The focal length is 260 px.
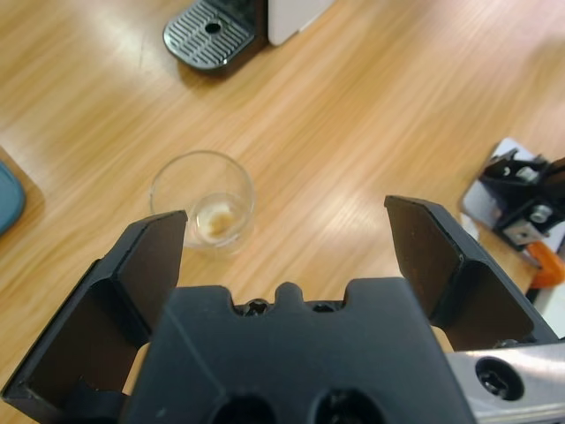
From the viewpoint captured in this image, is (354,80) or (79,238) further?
(354,80)

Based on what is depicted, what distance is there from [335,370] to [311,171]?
0.255 metres

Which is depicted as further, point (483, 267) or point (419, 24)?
point (419, 24)

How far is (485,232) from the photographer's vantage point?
0.914ft

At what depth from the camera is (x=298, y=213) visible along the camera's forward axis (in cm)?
27.1

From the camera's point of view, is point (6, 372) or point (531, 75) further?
point (531, 75)

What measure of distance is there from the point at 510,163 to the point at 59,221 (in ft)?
1.506

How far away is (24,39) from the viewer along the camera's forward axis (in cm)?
29.4

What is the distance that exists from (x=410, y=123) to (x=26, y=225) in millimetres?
417

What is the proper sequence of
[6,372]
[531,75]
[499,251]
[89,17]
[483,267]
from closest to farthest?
1. [483,267]
2. [6,372]
3. [499,251]
4. [89,17]
5. [531,75]

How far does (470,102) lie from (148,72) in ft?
1.252

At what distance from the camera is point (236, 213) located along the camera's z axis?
0.266 metres

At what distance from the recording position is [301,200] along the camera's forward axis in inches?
10.82

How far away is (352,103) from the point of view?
305 mm

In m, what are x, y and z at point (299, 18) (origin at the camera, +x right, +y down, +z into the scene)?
(0.014, -0.246, 0.304)

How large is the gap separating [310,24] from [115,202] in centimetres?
31.1

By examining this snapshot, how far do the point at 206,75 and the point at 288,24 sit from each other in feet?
0.360

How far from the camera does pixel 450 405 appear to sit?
0.038 meters

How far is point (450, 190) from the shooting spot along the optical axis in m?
0.289

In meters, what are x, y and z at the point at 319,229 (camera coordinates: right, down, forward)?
(0.032, 0.000, 0.269)

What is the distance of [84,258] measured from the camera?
0.246 meters

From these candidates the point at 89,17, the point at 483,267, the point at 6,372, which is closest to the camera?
the point at 483,267

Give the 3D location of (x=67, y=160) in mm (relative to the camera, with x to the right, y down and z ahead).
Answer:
(-226, -71, 266)
